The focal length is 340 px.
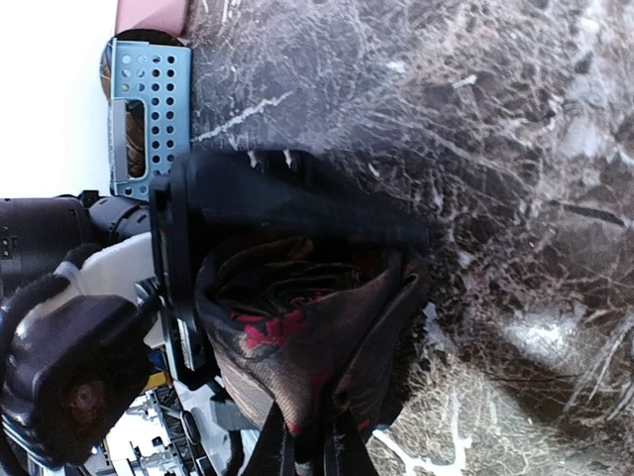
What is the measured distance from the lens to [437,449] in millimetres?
115

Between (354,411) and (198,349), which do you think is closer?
(354,411)

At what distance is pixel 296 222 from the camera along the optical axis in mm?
100

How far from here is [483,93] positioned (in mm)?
83

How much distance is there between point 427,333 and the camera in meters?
0.115

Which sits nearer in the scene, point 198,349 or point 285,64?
point 198,349

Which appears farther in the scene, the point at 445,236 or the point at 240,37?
the point at 240,37

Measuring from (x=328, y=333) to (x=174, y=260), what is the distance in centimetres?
5.9

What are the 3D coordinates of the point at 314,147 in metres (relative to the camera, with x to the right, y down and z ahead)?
(0.003, -0.043, 0.157)

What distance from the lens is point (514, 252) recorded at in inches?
3.31

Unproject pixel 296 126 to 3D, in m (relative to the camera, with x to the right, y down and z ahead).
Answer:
(-0.006, -0.057, 0.166)

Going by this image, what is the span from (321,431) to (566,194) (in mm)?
86

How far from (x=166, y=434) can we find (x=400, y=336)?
3819mm

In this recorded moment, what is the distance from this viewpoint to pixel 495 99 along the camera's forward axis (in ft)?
0.265

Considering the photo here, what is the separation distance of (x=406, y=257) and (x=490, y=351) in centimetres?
4.2

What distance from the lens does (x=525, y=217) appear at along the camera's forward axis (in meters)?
0.080

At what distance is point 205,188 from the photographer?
0.320ft

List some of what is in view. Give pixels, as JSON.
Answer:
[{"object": "tie", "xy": [287, 327]}]
